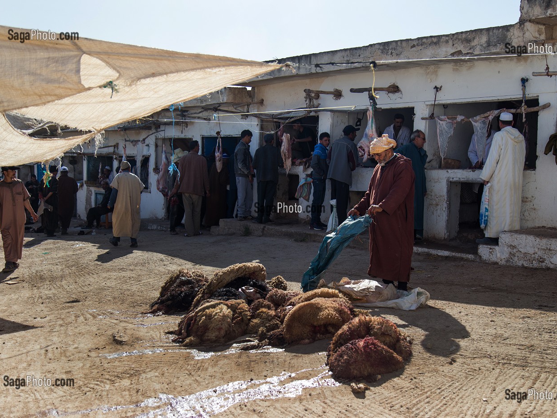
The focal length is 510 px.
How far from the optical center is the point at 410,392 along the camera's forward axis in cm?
335

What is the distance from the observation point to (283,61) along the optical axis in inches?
443

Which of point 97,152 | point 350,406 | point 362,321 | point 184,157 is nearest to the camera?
point 350,406

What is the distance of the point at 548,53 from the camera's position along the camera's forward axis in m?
6.79

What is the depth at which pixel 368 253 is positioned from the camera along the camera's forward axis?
8190mm

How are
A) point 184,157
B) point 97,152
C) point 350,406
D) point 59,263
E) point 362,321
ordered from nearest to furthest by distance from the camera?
1. point 350,406
2. point 362,321
3. point 59,263
4. point 184,157
5. point 97,152

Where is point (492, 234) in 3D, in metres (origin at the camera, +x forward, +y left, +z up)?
(7.30, -3.08, -0.37)

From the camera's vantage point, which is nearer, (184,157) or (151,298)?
(151,298)

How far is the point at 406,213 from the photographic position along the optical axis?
5356 mm

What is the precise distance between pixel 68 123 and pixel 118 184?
5.48 metres

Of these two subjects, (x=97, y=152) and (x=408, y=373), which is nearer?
(x=408, y=373)

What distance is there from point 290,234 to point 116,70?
6.56m

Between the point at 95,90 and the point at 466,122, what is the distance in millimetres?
6599

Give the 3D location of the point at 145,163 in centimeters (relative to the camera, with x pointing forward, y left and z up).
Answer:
(1594, 410, 140)

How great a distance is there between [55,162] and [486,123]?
13155 mm

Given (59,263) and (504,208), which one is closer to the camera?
(504,208)

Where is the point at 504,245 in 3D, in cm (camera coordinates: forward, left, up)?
(697, -311, -50)

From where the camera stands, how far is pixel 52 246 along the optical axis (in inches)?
430

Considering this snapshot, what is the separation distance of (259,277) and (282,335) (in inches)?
58.4

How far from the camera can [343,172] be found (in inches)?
360

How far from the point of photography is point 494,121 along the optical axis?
9836 mm

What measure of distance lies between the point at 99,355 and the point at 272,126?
27.6ft

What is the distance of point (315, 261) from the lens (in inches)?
222
